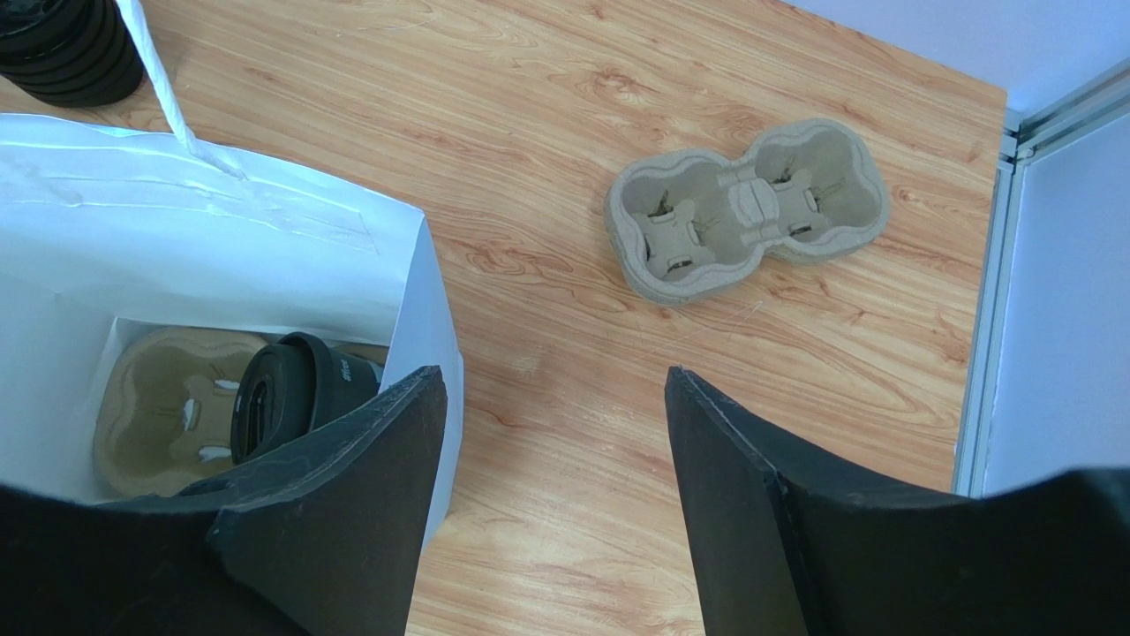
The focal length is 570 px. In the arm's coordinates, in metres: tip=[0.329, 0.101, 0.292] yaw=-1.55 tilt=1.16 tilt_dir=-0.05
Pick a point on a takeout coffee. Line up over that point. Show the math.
Takeout coffee: pixel (286, 390)
Going straight down, the gripper lands at: (504, 441)
Offset right in the picture ≈ -0.115 m
Offset up in the picture ≈ 0.016 m
Picture right, in the arm's axes = (cos(yaw), sin(yaw)) = (cos(-1.55), sin(-1.55)) = (0.021, -1.000)
Picture up, in the arm's axes = (-sin(yaw), cos(yaw)) = (1.000, 0.021)
Move = offset right · picture right + offset up · picture up = -0.115 · (0.021, -1.000) + 0.016 · (1.000, 0.021) = (0.014, 0.115) m
Target = tip + move = (0.329, 0.101) + (0.014, 0.115) = (0.343, 0.216) m
Length of the move = √(0.014² + 0.115²) = 0.116 m
Lined up before moving (within 0.02 m)? 0.116 ≥ 0.02, so no
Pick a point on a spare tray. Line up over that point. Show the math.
Spare tray: pixel (749, 212)
Going straight down, the gripper lands at: (504, 441)
Offset right in the picture ≈ 0.169 m
Offset up in the picture ≈ 0.158 m
Picture right, in the arm's axes = (cos(yaw), sin(yaw)) = (cos(-1.55), sin(-1.55)) = (0.021, -1.000)
Picture up, in the arm's axes = (-sin(yaw), cos(yaw)) = (1.000, 0.021)
Move = offset right · picture right + offset up · picture up = 0.169 · (0.021, -1.000) + 0.158 · (1.000, 0.021) = (0.162, -0.166) m
Target = tip + move = (0.329, 0.101) + (0.162, -0.166) = (0.491, -0.065) m
Length of the move = √(0.162² + (-0.166)²) = 0.232 m
Lined up before moving (within 0.02 m)? 0.232 ≥ 0.02, so no
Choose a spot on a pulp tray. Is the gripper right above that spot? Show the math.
Pulp tray: pixel (159, 397)
Going straight down, the gripper lands at: (504, 441)
Offset right in the picture ≈ -0.226 m
Offset up in the picture ≈ 0.024 m
Picture right, in the arm's axes = (cos(yaw), sin(yaw)) = (cos(-1.55), sin(-1.55)) = (0.021, -1.000)
Picture up, in the arm's axes = (-sin(yaw), cos(yaw)) = (1.000, 0.021)
Move = offset right · picture right + offset up · picture up = -0.226 · (0.021, -1.000) + 0.024 · (1.000, 0.021) = (0.019, 0.227) m
Target = tip + move = (0.329, 0.101) + (0.019, 0.227) = (0.348, 0.328) m
Length of the move = √(0.019² + 0.227²) = 0.228 m
Lined up (within 0.02 m)? 0.228 ≥ 0.02, so no
